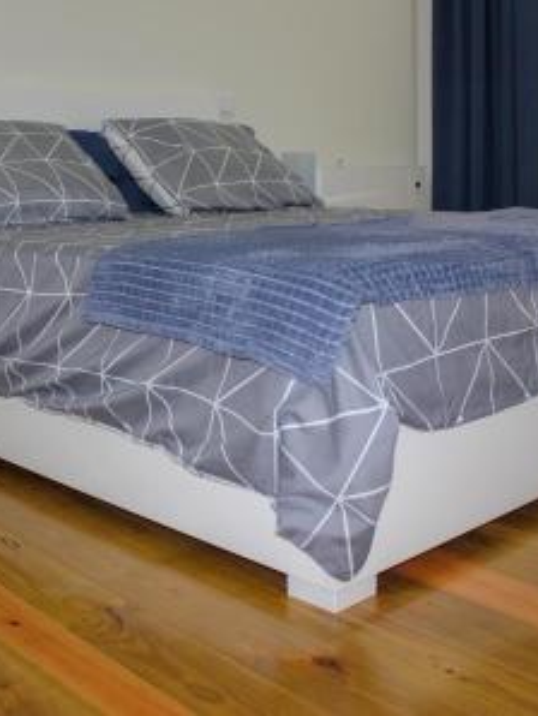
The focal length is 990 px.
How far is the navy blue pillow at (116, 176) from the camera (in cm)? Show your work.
Edge pixels: (82, 129), (150, 213)
Actual span ≈ 34.8 cm
Apparent span = √((150 − 82)² + (213 − 129)²) = 108 px
Depth = focal length × actual span / apparent span = 990 × 34.8 / 108 = 319.0 cm
